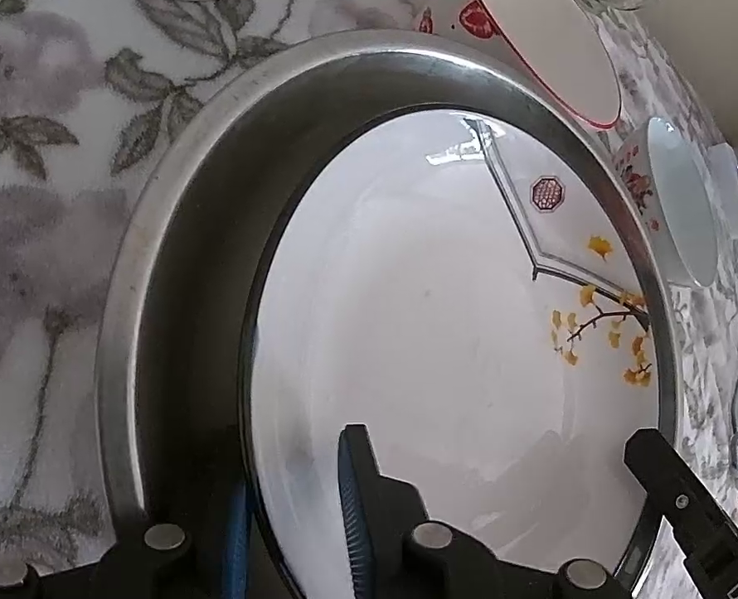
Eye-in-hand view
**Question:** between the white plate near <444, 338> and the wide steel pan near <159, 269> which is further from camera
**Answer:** the white plate

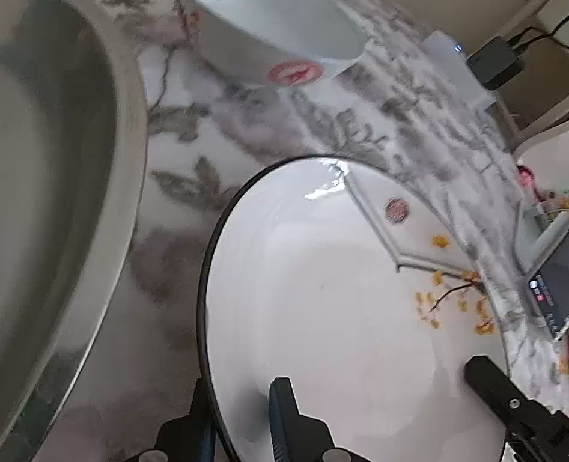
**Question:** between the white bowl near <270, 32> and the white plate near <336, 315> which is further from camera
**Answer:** the white bowl

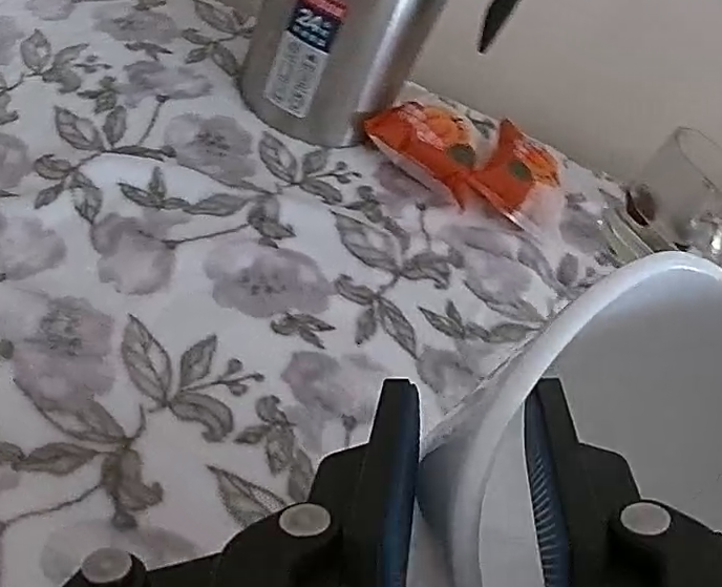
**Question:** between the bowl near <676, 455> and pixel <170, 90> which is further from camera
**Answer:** pixel <170, 90>

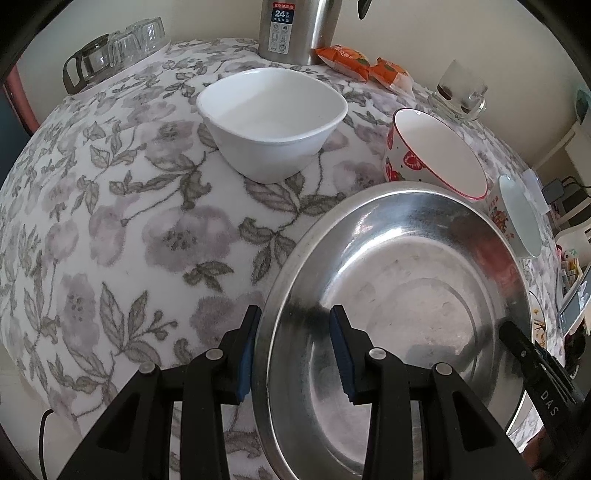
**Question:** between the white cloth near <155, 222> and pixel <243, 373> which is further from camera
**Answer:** the white cloth near <155, 222>

